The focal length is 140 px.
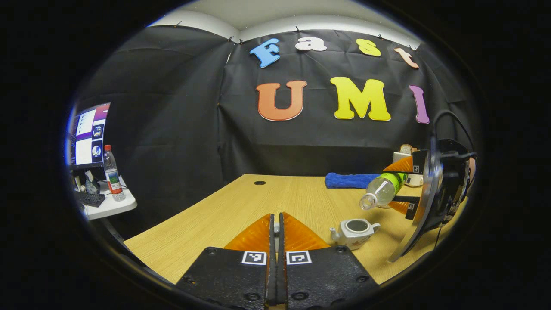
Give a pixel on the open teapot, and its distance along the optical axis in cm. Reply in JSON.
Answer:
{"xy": [354, 231], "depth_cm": 16.1}

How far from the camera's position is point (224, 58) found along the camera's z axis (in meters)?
0.75

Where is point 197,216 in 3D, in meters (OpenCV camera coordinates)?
(-0.202, 0.171, 0.286)

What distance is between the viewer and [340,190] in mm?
489

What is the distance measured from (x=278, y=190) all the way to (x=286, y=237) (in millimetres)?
425

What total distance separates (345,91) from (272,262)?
2.755 feet

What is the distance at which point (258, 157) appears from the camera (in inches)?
31.42

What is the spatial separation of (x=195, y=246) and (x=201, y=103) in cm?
81.6

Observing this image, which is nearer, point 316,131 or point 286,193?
point 286,193

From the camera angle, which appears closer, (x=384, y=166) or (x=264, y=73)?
(x=384, y=166)

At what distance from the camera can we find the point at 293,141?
724 mm

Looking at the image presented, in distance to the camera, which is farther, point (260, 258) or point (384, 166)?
point (384, 166)

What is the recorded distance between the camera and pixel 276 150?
0.76 m

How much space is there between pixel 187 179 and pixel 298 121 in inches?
28.05

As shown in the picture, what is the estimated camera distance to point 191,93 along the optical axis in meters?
0.61

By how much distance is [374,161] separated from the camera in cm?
60.4

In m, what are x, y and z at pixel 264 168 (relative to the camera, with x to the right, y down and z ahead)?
(-0.061, 0.062, 0.802)

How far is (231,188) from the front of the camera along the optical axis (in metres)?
0.53
